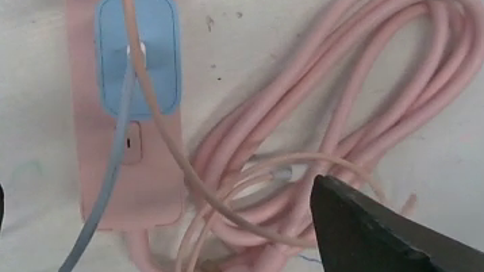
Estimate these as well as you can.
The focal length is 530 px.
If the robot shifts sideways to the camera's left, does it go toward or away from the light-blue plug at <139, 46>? toward
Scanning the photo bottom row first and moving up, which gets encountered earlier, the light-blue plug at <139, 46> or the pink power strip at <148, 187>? the pink power strip
